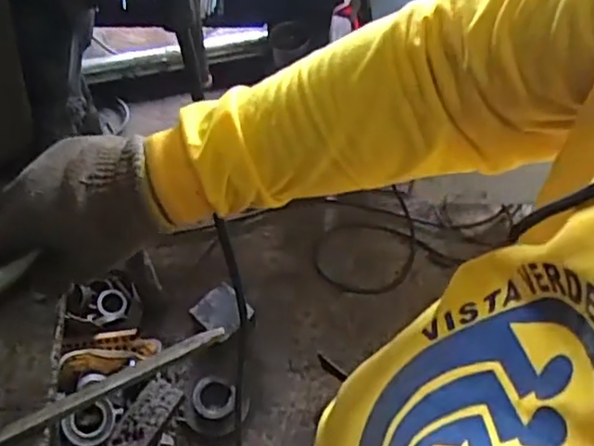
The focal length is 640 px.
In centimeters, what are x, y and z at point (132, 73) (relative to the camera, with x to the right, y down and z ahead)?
(-43.1, -39.2, 164.1)

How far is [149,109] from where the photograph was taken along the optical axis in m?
1.616

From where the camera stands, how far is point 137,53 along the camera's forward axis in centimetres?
166.9

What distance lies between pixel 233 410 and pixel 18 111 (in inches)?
35.59

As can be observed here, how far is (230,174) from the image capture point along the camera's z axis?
403 mm

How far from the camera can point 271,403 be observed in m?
1.303

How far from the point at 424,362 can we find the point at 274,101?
0.176 metres

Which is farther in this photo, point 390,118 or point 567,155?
point 390,118

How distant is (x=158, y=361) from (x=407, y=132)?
0.734ft

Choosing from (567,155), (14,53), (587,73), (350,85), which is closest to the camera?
(587,73)

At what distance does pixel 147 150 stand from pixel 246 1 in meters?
1.186

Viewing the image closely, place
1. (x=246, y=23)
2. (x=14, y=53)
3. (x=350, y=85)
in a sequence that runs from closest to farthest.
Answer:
(x=350, y=85)
(x=14, y=53)
(x=246, y=23)

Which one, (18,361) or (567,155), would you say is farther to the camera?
(18,361)

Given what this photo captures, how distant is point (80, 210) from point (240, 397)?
3.100ft

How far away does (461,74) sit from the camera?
0.342 metres

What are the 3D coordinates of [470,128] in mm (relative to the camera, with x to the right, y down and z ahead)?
(98, -54, 366)

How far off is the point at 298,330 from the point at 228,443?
27.2 cm

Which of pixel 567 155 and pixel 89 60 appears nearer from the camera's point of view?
pixel 567 155

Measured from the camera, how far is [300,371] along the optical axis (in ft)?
4.422

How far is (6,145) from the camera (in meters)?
0.505

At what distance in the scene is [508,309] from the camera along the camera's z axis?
31.2 cm

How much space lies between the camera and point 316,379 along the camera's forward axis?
1.350 metres

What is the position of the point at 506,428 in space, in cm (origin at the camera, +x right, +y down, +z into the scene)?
(8.3, 8.1, 26.1)
